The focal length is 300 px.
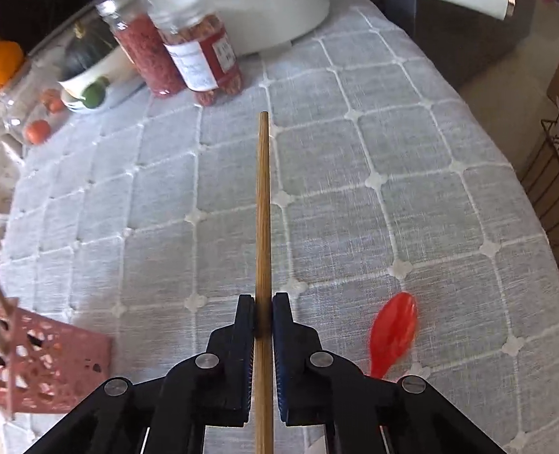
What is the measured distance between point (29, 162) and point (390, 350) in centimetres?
52.9

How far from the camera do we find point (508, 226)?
171 millimetres

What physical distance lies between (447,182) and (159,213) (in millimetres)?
236

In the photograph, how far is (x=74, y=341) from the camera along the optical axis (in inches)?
6.45

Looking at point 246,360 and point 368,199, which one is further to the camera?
point 368,199

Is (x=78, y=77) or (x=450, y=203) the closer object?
(x=450, y=203)

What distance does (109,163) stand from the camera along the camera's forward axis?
284 mm

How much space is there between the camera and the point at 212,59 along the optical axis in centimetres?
23.2

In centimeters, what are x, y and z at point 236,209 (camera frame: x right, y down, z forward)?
(-3.3, -1.4, 22.7)

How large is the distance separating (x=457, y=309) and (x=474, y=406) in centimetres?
6.7

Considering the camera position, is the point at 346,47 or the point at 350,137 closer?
the point at 350,137

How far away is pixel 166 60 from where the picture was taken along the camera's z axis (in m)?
0.27

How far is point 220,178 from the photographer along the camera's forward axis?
0.24m

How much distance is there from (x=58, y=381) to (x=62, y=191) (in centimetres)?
23.9

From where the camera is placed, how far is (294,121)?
25.1 cm

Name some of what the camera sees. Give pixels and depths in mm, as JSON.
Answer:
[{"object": "grey checked tablecloth", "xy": [383, 140], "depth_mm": 224}, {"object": "pink basket", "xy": [40, 370], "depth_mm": 124}, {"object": "red spoon", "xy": [392, 335], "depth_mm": 159}, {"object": "dark squash", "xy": [89, 51], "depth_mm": 268}]

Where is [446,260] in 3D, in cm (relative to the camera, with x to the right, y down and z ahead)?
(11.2, 2.3, 17.6)

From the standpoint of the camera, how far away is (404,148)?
0.22 m
